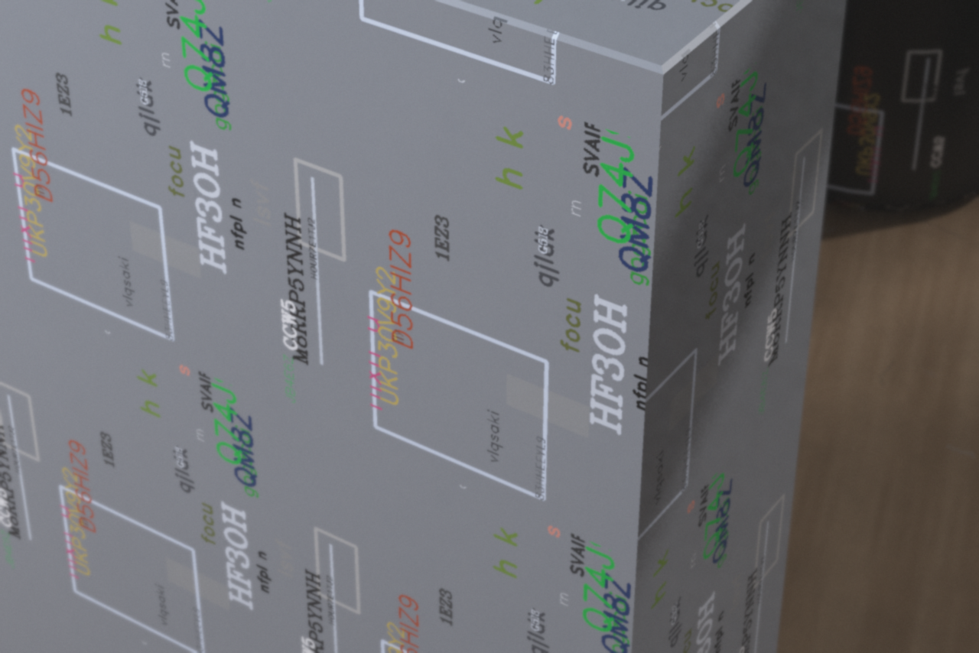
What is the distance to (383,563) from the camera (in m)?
0.41

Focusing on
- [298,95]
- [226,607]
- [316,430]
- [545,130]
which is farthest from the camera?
[226,607]

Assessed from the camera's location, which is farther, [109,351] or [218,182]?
[109,351]

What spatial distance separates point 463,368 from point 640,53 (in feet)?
0.24

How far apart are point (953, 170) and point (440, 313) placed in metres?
0.32

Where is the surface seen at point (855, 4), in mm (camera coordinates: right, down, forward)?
(99, -87, 624)

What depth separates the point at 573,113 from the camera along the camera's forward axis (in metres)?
0.33

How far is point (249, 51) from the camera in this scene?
1.199ft

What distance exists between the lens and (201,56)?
372mm

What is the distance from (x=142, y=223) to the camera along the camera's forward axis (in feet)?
1.32

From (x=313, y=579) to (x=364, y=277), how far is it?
7.6 centimetres

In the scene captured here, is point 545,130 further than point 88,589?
No

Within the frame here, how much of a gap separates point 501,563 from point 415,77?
92 millimetres

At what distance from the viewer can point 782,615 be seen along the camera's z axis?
0.53 meters

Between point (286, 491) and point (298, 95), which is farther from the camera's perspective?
point (286, 491)

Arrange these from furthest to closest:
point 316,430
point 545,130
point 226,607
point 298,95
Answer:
point 226,607
point 316,430
point 298,95
point 545,130

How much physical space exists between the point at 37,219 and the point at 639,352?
0.13m

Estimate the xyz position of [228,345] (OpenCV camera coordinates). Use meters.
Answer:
(-0.046, 0.003, 0.406)

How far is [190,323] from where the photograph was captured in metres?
0.41

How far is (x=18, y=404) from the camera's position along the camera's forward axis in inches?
17.85

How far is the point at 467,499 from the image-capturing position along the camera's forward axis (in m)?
0.39

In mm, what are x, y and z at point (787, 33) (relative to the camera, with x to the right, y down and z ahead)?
(46, -45, 353)

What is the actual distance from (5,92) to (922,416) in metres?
0.28
